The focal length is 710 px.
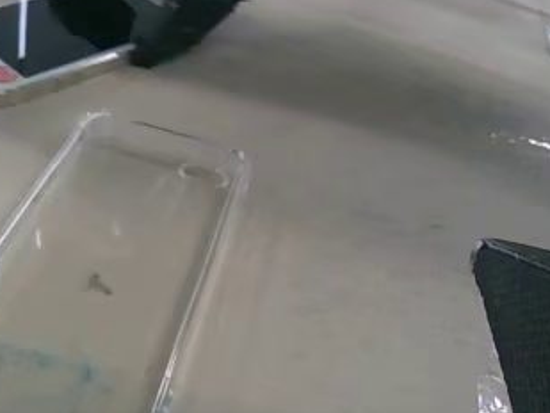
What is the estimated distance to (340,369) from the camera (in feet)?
0.58

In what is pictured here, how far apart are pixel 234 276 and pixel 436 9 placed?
26.6 cm

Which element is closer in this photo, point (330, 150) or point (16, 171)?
point (16, 171)

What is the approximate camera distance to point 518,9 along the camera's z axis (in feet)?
1.43

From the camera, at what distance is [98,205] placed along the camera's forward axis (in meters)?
0.20

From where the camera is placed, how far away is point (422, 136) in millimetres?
287

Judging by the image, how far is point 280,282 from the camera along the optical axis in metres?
0.20

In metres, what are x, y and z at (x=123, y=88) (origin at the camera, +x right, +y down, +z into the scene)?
(-0.056, -0.044, 0.259)

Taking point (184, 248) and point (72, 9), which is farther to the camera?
point (72, 9)

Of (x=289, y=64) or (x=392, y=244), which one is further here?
(x=289, y=64)

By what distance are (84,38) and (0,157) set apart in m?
0.08

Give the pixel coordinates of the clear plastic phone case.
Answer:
(111, 292)

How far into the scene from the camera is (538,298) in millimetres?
90

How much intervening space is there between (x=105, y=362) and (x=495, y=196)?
0.16 meters

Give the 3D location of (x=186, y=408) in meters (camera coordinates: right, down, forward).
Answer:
(-0.020, 0.046, 0.156)

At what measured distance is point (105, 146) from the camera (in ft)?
0.75

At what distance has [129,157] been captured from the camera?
22.6 centimetres

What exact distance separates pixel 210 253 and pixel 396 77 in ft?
0.52
